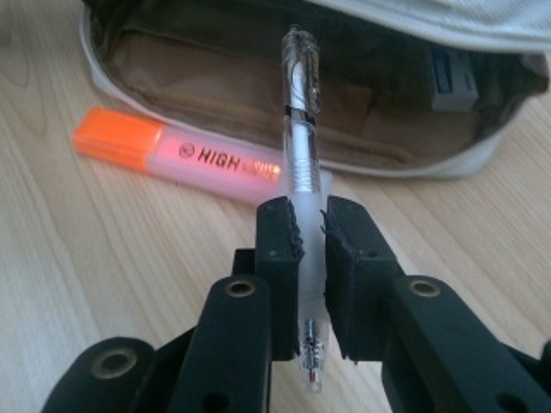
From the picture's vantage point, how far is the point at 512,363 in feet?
0.168

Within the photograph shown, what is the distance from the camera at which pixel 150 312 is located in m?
0.149

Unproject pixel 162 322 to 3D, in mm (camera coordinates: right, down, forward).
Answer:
(-44, 46, 147)

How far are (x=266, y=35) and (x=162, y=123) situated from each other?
0.071 m

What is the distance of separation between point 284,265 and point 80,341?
11.2 cm

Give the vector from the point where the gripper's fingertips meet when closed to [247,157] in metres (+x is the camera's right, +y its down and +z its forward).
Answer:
(-0.021, -0.028, 0.051)

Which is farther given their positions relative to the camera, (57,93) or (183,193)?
(57,93)

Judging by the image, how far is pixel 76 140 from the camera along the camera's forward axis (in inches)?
6.81

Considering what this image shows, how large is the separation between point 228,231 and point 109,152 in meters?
0.066

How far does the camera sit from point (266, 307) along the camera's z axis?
64mm

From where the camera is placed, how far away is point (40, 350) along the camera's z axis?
144 millimetres

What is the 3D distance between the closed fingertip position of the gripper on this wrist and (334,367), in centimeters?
5.9

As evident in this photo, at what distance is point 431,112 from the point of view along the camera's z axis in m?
0.172

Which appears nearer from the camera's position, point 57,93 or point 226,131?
point 226,131

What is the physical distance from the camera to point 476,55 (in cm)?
17.3

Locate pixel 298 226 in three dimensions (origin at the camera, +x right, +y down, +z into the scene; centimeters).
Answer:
(0.6, 0.5, 9.3)

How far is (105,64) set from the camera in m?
0.194

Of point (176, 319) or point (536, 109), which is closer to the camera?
point (176, 319)

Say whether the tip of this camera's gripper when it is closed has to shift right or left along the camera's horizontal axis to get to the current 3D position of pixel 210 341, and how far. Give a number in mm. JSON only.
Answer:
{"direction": "left", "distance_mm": 18}

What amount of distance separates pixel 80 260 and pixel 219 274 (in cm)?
6.1

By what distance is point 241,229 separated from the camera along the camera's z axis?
162 mm

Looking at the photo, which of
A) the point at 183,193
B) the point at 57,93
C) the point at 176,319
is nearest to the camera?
the point at 176,319

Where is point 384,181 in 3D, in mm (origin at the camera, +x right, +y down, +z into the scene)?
(50, -11, 170)

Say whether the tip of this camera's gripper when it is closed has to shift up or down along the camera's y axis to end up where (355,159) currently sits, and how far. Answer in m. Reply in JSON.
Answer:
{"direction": "up", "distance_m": 0.027}

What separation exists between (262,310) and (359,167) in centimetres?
11.4

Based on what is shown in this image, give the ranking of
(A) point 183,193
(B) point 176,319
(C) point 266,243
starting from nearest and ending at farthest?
(C) point 266,243 → (B) point 176,319 → (A) point 183,193

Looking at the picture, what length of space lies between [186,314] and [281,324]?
3.19 inches
